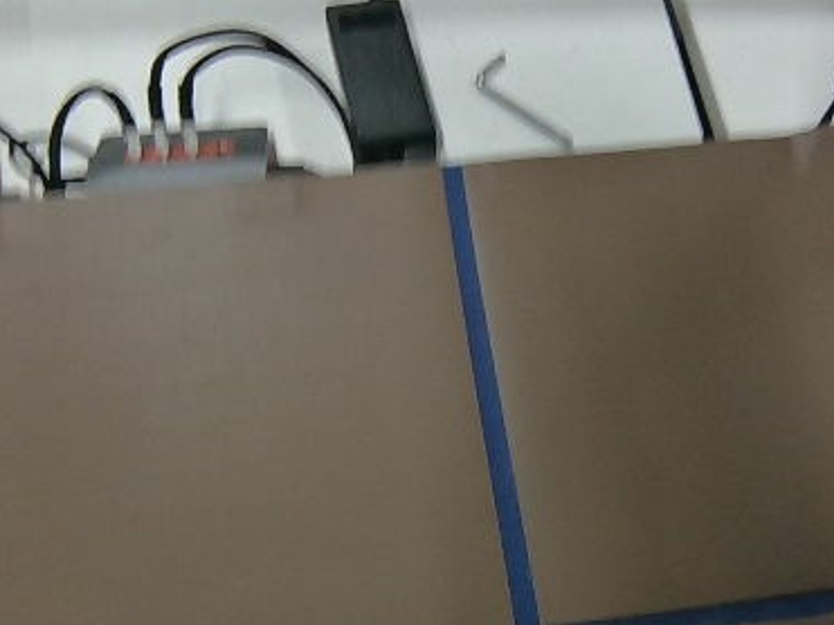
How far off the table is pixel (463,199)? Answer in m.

0.000 m

